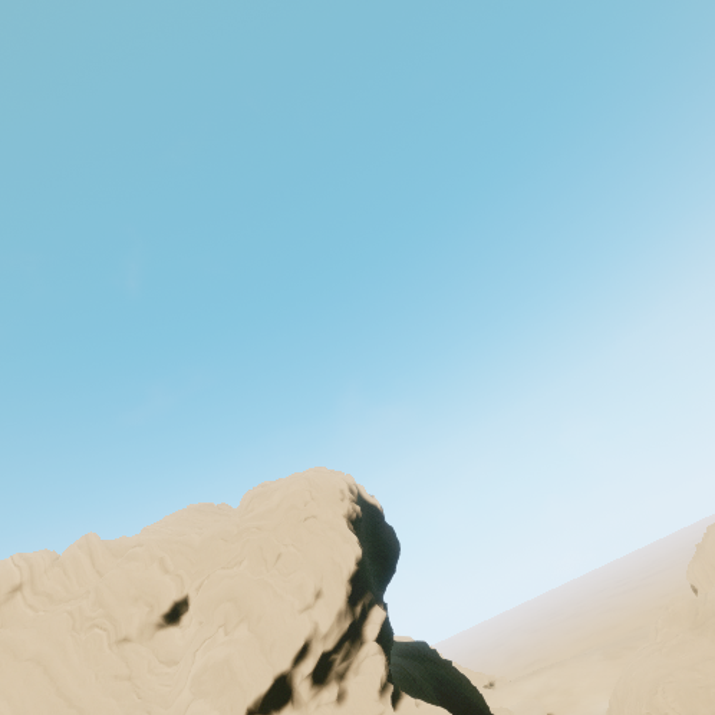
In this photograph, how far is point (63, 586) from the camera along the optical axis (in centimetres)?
3331

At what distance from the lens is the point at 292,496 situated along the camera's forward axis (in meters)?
33.7

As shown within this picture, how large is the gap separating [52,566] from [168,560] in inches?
428

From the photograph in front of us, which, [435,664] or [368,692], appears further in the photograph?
[435,664]

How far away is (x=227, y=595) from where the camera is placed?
89.2 feet

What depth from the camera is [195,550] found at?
109ft

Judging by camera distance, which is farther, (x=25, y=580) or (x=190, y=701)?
(x=25, y=580)

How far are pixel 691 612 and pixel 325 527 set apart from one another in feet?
212

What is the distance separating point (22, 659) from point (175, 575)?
982cm

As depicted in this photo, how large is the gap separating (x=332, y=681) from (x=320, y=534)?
8561mm

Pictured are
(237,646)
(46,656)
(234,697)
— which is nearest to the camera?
(234,697)

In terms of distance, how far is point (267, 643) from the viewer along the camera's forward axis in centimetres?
2497

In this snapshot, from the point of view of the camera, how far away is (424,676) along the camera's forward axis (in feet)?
163

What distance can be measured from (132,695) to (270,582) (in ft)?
33.3

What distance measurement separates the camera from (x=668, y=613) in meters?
63.9

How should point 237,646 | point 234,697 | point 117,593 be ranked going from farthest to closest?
point 117,593 > point 237,646 > point 234,697

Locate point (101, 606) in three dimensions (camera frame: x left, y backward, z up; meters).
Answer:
(17.49, -29.88, -17.34)

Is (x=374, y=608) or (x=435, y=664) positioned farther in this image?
(x=435, y=664)

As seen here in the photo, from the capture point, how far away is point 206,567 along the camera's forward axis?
3098 cm

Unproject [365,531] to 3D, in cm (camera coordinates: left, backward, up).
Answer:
(-65, -3847, -1560)

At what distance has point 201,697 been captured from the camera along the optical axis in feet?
77.0

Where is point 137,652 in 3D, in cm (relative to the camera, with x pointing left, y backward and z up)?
(1410, -2771, -1917)

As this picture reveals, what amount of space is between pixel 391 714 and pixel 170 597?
53.1 ft
